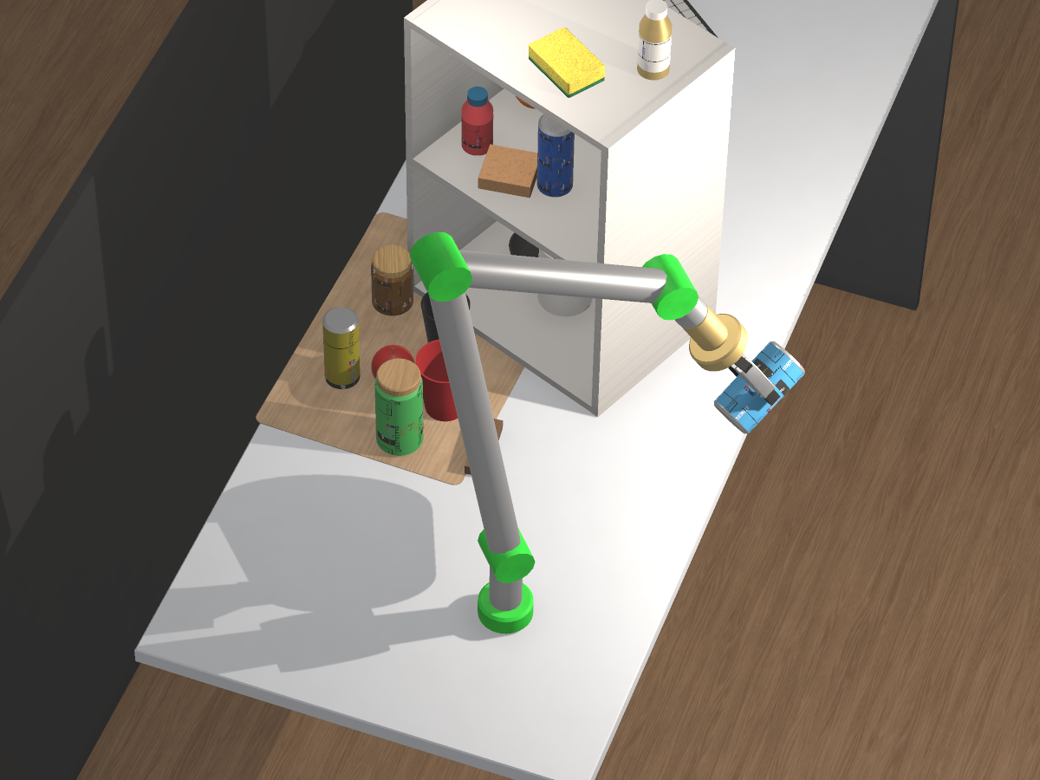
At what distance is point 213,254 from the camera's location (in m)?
6.343

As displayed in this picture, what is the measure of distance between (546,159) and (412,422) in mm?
433

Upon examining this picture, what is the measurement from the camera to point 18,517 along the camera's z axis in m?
5.795

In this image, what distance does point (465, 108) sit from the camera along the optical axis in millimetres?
5662

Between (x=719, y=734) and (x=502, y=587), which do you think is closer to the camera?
(x=502, y=587)

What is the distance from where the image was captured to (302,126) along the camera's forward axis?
260.39 inches

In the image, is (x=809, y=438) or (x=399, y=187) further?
(x=809, y=438)

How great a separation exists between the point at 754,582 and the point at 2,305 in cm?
171.3

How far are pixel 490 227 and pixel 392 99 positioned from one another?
3.762 feet

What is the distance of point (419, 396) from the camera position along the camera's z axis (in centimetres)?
563.1

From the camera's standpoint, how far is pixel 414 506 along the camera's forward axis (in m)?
5.649

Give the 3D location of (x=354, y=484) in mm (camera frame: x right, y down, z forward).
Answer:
(-245, 139, 5676)

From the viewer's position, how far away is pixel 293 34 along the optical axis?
642.5cm

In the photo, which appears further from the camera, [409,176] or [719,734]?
[719,734]

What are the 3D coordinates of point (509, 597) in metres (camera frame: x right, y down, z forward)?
(-0.015, 0.294, 5.456)

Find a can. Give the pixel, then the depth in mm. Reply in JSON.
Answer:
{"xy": [341, 347], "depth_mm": 5719}

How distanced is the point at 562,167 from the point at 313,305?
4.738ft

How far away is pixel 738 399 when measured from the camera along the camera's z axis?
533.1 cm
